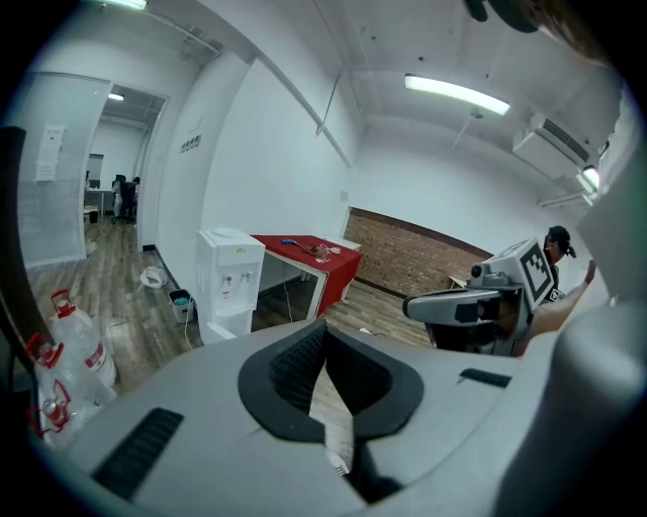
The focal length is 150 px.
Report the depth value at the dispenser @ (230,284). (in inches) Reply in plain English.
The dispenser @ (230,284) has a depth from the camera of 29.0 in.
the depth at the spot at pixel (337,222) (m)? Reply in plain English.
Relative to the camera, the spot at pixel (337,222) sits at a depth of 2.995 m.
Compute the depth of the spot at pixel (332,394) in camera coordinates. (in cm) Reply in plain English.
In camera coordinates, the spot at pixel (332,394) has a depth of 84.3 cm.
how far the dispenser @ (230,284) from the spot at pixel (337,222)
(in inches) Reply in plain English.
A string stretched from the dispenser @ (230,284) to the spot at pixel (337,222) would measure 99.2 in.
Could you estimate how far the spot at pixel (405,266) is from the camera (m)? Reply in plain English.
Along the camera's viewing axis, the spot at pixel (405,266) is 2.756 m out.
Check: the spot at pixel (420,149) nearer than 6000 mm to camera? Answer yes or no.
Yes.
